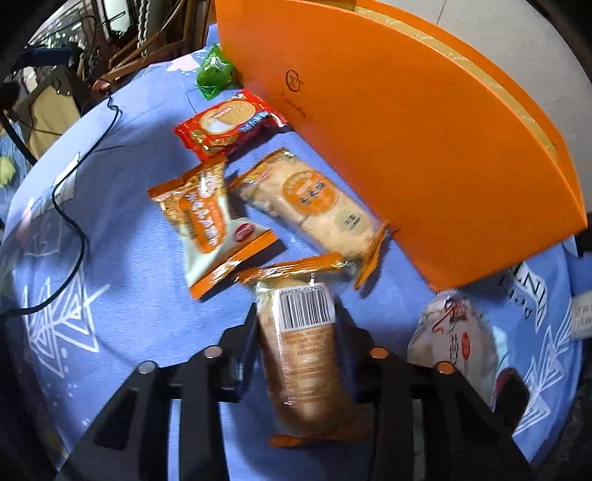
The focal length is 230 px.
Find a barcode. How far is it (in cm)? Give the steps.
Pixel: (307, 306)
Endpoints: (278, 310), (332, 303)
Span in pixels = √((332 − 278)² + (310 − 303)²) = 54 px
True span ≈ 2.7 cm
Depth = focal length × true span ÷ span in pixels = 230 × 2.7 ÷ 54 = 11.5 cm
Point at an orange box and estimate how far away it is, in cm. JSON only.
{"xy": [440, 142], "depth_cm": 7.5}
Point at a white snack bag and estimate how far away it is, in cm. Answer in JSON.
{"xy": [453, 331], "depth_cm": 8.9}
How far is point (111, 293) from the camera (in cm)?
12.4
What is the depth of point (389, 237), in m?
0.149
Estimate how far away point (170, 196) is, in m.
0.129
